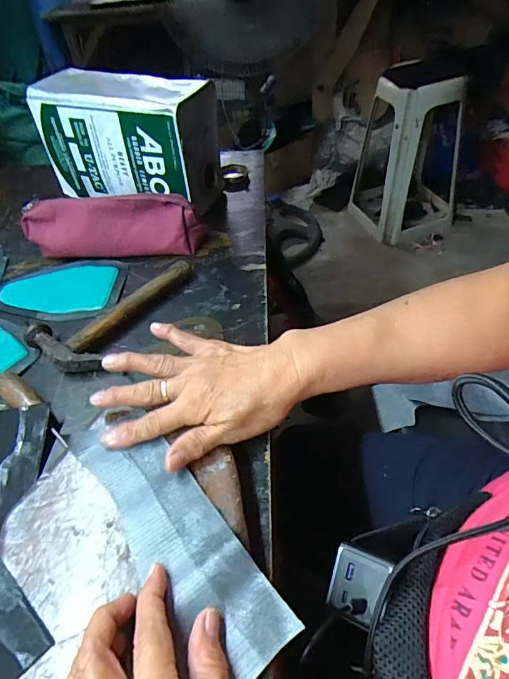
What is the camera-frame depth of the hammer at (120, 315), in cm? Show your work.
Edges: (32, 343), (191, 269)
Real size parallel to the image plane ≈ 19.9 cm
Apparent size = sqrt((191 - 32)^2 + (343 - 269)^2) = 175 px
Focal length ≈ 420 px
Depth = focal length * real size / apparent size = 420 * 19.9 / 175 = 47.8 cm
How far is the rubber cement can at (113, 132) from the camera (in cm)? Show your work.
Edges: (35, 126), (218, 142)
Real size parallel to the image plane ≈ 26.5 cm
Apparent size = sqrt((218 - 35)^2 + (142 - 126)^2) = 184 px
Depth = focal length * real size / apparent size = 420 * 26.5 / 184 = 60.5 cm
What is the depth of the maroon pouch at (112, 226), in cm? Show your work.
Edges: (22, 231), (202, 225)
Real size parallel to the image plane ≈ 23.2 cm
Apparent size = sqrt((202 - 22)^2 + (231 - 225)^2) = 180 px
Depth = focal length * real size / apparent size = 420 * 23.2 / 180 = 54.1 cm
